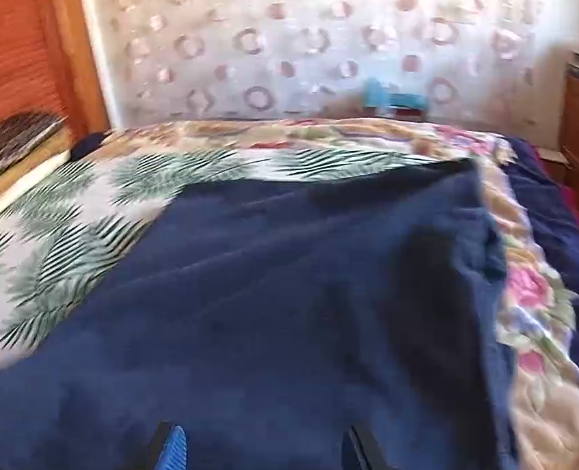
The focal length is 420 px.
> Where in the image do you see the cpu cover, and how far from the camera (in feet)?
I can't find the cpu cover in this picture.
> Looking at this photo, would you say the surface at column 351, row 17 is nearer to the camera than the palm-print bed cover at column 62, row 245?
No.
